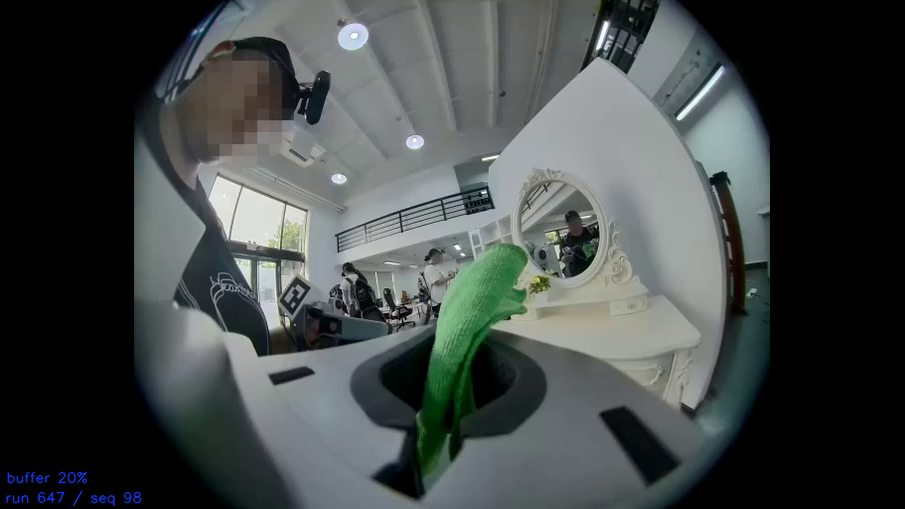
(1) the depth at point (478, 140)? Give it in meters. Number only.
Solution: 4.43
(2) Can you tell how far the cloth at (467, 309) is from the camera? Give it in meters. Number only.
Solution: 0.07
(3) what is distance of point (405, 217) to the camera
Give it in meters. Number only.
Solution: 4.75
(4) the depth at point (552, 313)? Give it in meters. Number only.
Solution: 0.75
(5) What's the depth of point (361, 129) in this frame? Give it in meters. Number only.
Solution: 3.20
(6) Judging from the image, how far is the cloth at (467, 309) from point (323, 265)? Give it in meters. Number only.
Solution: 6.13
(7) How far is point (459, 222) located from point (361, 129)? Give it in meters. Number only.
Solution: 4.05
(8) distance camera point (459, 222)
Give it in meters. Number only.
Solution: 4.46
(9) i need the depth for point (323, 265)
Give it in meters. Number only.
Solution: 4.25
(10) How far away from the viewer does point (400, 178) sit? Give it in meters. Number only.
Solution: 4.85
